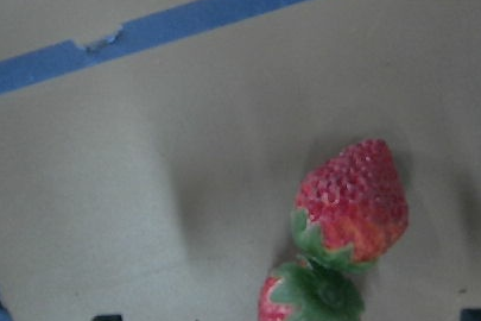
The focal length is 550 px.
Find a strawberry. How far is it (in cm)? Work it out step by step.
Position in the image: (352, 207)
Opposite edges: (292, 230), (403, 191)
Size in the image = sqrt((403 - 292)**2 + (230 - 191)**2) = 118 px
Actual size ~ 3.4 cm
Depth = focal length * actual size / size in the image = 550 * 3.4 / 118 = 15.8 cm
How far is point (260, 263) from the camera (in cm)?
18.0
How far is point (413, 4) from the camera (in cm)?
16.9
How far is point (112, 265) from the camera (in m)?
0.182
